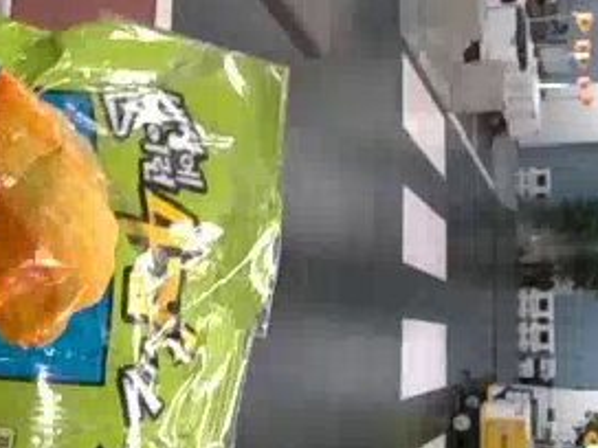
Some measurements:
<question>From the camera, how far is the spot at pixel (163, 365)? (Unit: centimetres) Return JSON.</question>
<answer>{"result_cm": 20.2}</answer>
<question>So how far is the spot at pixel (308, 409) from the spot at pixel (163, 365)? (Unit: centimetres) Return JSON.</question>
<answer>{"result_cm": 380.5}</answer>
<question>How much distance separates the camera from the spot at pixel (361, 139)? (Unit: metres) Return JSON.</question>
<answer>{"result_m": 4.763}</answer>
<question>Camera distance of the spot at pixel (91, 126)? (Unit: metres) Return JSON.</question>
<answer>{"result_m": 0.194}</answer>
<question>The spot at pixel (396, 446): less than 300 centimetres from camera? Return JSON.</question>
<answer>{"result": false}</answer>
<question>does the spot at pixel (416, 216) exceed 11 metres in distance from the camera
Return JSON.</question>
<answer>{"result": false}</answer>
